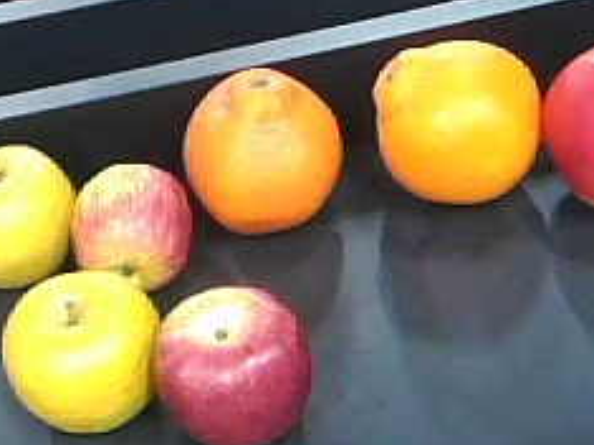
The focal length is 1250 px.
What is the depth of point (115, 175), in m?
0.69
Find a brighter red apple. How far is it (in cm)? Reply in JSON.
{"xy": [236, 367], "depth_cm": 58.3}
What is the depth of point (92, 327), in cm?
61.2
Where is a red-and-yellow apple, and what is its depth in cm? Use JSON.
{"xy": [135, 211], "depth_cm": 67.7}
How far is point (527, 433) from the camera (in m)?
0.61
